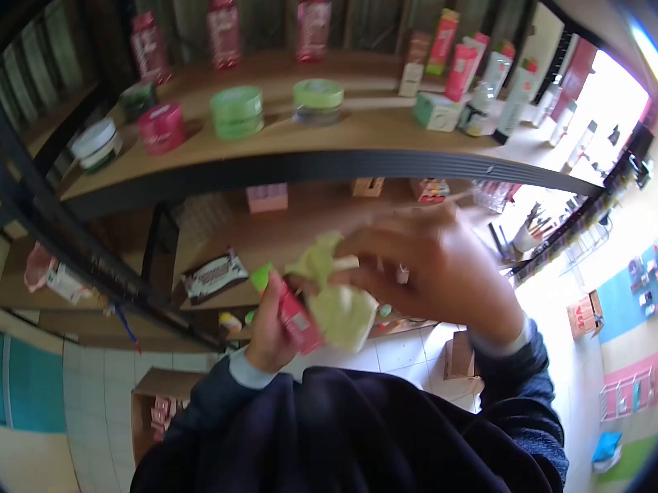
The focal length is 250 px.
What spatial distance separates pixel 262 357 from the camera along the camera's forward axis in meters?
0.257

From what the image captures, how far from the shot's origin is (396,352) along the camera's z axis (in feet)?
4.414

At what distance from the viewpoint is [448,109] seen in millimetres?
250

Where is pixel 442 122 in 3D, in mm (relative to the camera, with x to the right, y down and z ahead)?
(143, -154, 264)

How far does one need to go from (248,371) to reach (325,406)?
105mm

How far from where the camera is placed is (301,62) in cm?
37.3

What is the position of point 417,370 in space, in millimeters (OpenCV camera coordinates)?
(525, 714, 1283)

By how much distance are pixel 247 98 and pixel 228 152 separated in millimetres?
59

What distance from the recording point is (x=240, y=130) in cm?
21.9

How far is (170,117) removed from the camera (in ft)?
0.630

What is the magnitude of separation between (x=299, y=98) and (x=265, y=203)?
18.47 inches

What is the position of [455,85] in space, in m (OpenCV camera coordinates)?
(0.188, -0.236, 0.280)

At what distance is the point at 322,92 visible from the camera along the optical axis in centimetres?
22.5

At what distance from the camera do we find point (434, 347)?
136.9 centimetres

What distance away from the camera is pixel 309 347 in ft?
0.923

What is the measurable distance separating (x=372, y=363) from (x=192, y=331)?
0.923 m
